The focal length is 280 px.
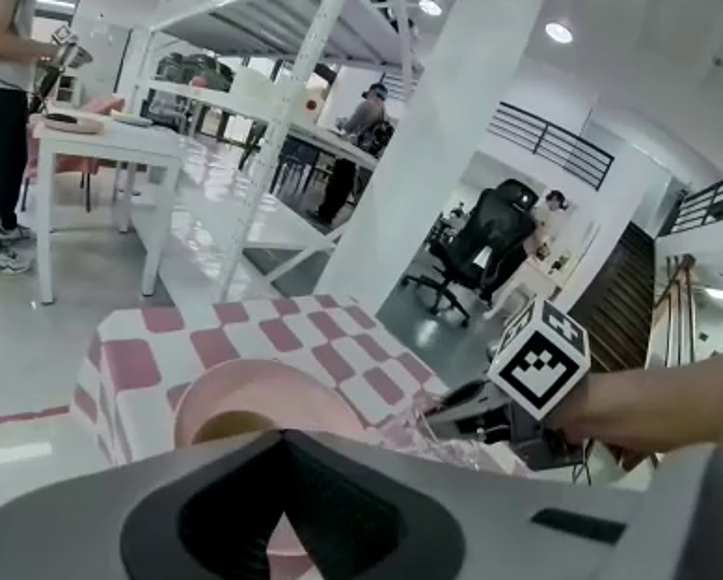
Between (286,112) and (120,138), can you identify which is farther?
(120,138)

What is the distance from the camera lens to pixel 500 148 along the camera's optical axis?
17.893ft

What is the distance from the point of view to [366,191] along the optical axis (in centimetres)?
103.9

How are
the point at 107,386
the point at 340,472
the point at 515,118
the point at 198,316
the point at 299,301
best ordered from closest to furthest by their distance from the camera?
the point at 340,472
the point at 107,386
the point at 198,316
the point at 299,301
the point at 515,118

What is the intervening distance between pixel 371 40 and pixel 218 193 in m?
0.903

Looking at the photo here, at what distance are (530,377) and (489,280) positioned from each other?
7.143 feet

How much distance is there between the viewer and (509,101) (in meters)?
5.225

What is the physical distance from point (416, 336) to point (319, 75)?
652.4 centimetres

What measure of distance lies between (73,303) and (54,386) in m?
0.472

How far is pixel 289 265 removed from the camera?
1.064 meters

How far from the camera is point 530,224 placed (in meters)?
2.003

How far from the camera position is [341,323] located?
2.136ft

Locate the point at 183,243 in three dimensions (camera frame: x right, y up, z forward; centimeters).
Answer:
(-105.8, 29.6, 145.3)

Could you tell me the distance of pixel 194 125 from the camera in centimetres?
192.5

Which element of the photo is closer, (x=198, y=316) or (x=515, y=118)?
(x=198, y=316)

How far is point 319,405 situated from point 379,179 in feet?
2.786

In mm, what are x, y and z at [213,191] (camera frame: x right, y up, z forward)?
(-651, 463, 1113)

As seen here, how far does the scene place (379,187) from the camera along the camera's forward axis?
1014 millimetres

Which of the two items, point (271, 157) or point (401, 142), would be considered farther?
point (401, 142)

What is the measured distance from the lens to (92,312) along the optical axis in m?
0.868

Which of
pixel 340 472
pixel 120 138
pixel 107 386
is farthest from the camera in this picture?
pixel 120 138

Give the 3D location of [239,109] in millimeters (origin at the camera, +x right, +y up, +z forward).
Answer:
(-347, 574, 729)

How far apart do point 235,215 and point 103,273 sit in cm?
87.9
